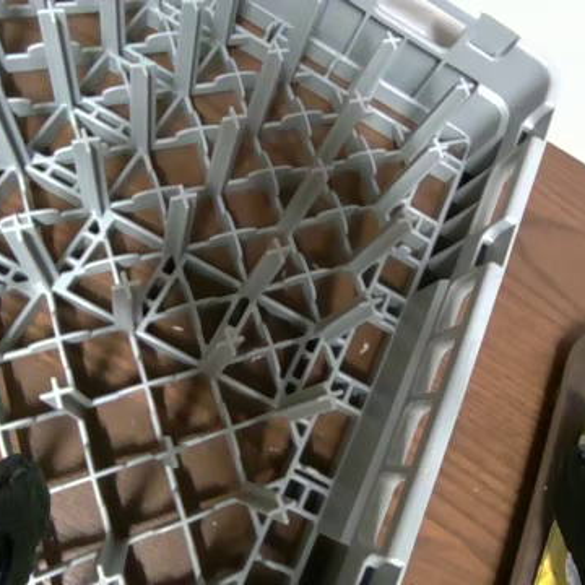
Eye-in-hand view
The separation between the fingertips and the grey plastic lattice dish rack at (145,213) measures 11 inches.
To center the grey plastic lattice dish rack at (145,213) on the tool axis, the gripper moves 4 inches left and 1 inch down.
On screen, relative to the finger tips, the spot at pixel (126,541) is lower.
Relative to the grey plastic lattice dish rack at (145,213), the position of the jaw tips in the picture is lower.
